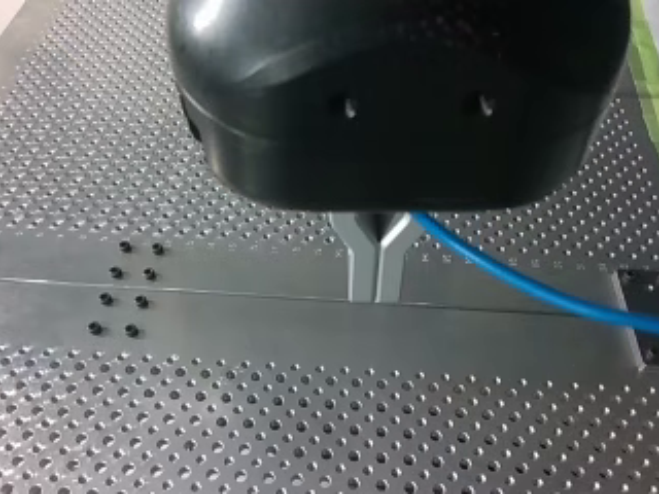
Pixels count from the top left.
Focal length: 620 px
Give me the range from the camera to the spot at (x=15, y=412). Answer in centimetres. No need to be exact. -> ~47cm
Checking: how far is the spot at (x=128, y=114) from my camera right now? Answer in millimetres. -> ~716mm
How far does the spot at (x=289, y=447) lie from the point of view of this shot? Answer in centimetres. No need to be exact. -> ~46cm
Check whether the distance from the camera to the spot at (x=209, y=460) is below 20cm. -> No
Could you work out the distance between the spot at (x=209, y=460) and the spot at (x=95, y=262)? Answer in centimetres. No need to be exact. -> ~22cm
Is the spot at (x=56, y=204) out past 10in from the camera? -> Yes
